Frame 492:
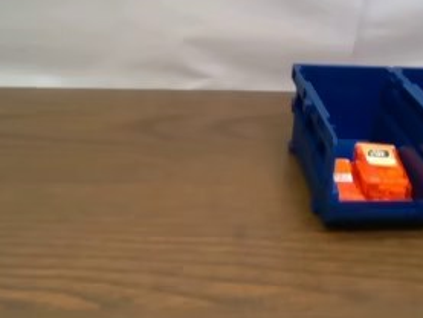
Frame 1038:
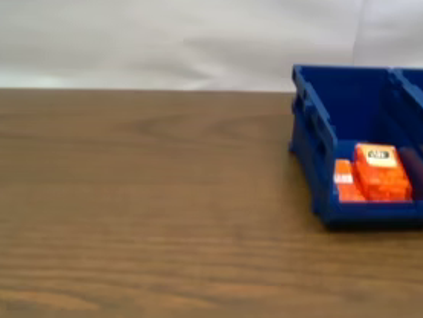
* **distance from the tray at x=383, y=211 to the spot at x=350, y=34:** 0.286 m
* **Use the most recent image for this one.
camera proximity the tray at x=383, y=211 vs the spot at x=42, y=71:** The tray at x=383, y=211
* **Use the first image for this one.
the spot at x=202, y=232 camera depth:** 0.380 m
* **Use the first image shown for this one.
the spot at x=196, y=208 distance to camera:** 0.407 m
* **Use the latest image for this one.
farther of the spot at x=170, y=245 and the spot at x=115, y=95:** The spot at x=115, y=95
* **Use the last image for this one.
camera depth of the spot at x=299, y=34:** 0.581 m
